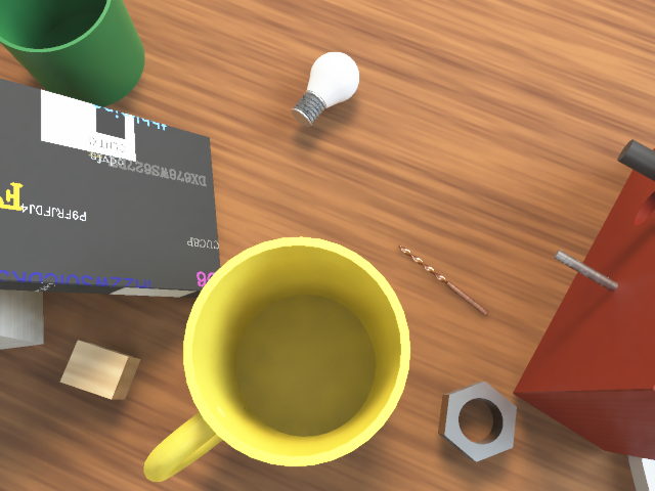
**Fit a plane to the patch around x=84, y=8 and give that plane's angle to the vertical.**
Roughly 3 degrees.

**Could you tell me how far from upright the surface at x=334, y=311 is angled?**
Roughly 90 degrees.

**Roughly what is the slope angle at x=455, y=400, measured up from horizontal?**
Roughly 1 degree.

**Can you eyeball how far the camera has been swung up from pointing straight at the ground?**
Roughly 14 degrees.

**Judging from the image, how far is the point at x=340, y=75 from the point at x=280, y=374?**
Roughly 6 inches.

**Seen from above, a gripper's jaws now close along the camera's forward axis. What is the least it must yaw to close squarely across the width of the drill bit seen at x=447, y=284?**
Roughly 39 degrees.

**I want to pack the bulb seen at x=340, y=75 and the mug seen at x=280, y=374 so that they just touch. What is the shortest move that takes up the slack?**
Roughly 3 inches.

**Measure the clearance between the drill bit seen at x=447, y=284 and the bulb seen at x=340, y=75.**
Roughly 3 inches.

